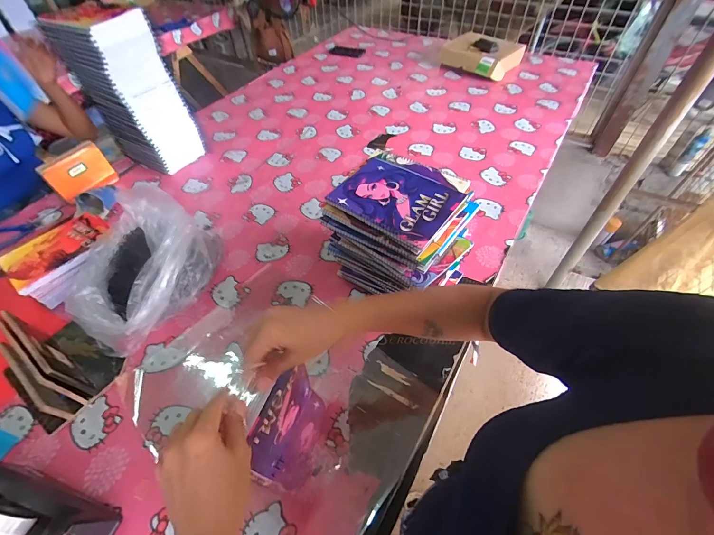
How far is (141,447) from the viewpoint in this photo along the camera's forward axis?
55.3 cm

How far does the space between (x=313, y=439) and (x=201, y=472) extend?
0.981 ft

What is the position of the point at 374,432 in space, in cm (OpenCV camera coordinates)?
(3.0, 27.6, 55.5)

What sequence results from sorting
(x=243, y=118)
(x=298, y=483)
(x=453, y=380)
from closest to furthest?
(x=298, y=483) → (x=453, y=380) → (x=243, y=118)

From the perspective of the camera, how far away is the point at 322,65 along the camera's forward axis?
1543mm

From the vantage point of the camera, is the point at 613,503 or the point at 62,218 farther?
the point at 62,218

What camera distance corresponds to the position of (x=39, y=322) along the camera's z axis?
0.711 metres

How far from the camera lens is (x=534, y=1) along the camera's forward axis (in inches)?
70.21

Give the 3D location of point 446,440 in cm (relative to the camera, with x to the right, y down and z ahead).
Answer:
(37.3, 72.2, 138.2)

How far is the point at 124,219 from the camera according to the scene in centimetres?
76.9

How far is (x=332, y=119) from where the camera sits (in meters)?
1.222

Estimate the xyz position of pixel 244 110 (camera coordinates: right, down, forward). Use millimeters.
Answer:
(-444, -620, 1311)

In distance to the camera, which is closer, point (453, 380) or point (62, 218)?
point (453, 380)

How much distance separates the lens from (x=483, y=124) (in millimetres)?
1195

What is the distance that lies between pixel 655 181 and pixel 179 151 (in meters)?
2.227

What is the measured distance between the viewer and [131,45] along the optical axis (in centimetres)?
84.3

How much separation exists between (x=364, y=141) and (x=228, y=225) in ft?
1.826

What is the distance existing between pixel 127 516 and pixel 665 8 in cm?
242.2

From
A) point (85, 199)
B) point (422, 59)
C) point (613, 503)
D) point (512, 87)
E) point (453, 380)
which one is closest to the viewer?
point (613, 503)

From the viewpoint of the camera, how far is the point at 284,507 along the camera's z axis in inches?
19.51

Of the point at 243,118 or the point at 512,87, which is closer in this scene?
the point at 243,118

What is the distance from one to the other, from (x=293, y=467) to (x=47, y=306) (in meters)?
0.650

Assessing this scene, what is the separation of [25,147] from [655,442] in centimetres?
161.0
